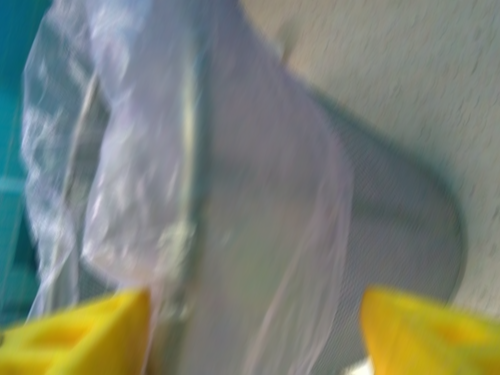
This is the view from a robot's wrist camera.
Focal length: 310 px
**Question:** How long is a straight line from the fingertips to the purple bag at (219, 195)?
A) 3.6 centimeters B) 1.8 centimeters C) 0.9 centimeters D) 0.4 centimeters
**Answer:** A

